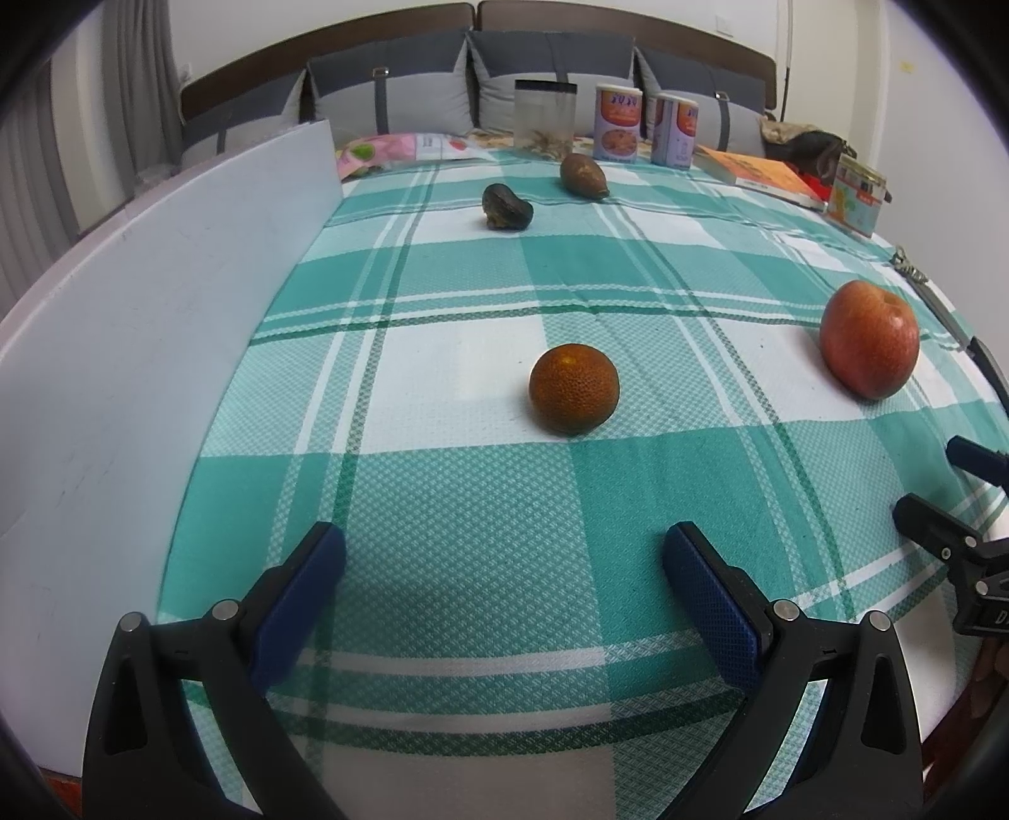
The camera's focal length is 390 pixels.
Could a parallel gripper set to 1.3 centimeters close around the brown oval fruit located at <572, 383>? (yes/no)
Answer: No
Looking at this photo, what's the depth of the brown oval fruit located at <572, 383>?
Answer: 12.5 centimeters
